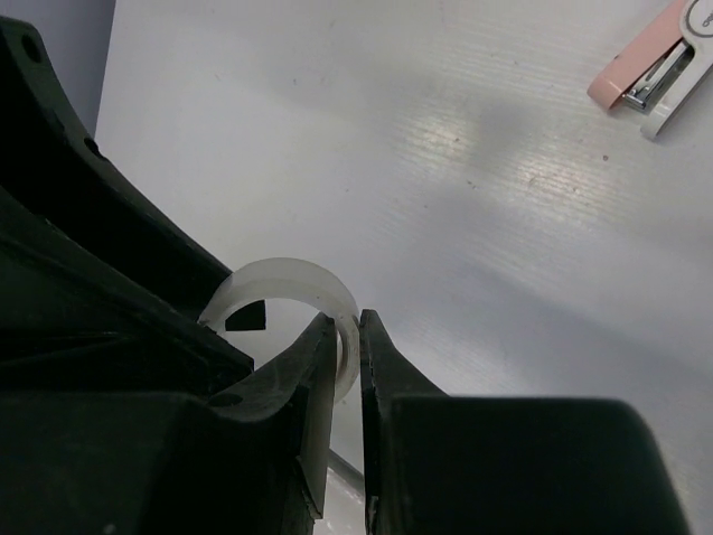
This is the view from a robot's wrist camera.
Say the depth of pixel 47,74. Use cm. 13.7 centimeters
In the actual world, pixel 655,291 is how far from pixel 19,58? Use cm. 29.0 centimeters
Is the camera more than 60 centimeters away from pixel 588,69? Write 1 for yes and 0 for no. 0
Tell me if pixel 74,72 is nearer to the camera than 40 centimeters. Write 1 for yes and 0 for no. 0
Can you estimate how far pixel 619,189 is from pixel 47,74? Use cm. 26.4 centimeters
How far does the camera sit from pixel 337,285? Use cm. 14.6 centimeters
